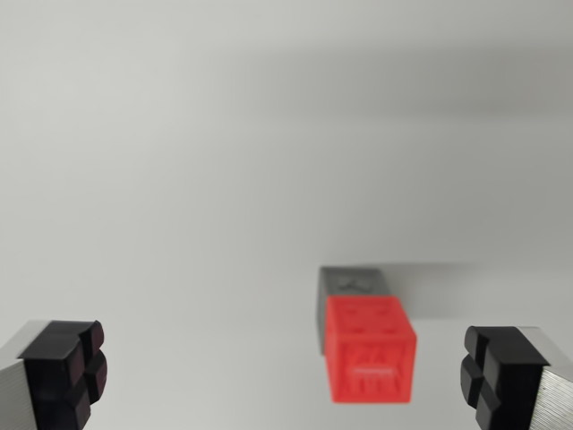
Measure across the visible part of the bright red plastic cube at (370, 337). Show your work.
Physical span ≈ 7.6 cm
Endpoints: (370, 296), (370, 402)
Apparent span = 402 − 296 = 106 px
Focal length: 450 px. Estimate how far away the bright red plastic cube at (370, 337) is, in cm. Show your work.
Depth = focal length × physical span ÷ apparent span = 450 × 7.6 ÷ 106 = 32.3 cm
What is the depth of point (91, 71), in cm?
34.4
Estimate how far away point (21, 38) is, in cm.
33.5
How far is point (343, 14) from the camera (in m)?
0.334
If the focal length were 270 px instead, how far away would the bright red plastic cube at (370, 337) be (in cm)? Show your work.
Depth = focal length × physical span ÷ apparent span = 270 × 7.6 ÷ 106 = 19.4 cm
